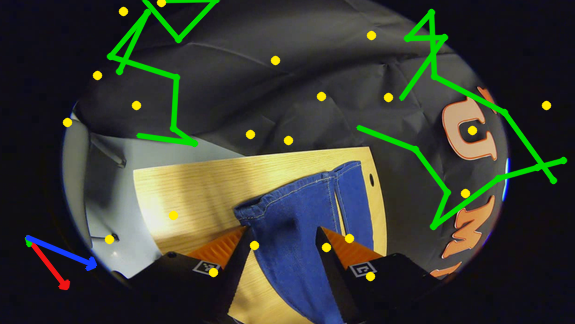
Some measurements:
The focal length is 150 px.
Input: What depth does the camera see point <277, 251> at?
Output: It's roughly 16 cm from the lens.
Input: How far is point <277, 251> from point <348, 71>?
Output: approx 73 cm
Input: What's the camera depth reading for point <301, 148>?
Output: The camera is 86 cm from point <301, 148>.
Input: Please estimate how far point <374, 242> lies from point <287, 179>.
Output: Roughly 57 cm.
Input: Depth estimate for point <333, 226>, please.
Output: 26 cm.
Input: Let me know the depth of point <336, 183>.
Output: Roughly 31 cm from the viewpoint.
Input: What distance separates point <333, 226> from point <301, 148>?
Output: The distance is about 64 cm.
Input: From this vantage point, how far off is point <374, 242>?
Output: Roughly 47 cm.
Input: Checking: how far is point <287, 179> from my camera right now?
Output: About 22 cm.
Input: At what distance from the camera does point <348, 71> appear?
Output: The camera is 50 cm from point <348, 71>.
